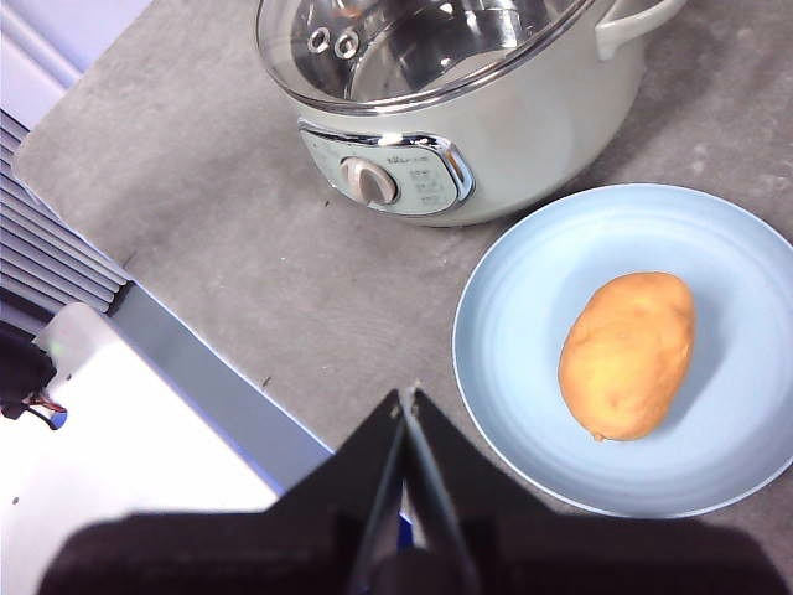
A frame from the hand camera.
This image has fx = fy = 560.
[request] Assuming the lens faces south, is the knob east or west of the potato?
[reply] east
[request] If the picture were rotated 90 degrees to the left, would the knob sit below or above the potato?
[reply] below
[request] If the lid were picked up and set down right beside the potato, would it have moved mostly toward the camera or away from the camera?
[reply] toward the camera
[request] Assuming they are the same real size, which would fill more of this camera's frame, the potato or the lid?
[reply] the potato
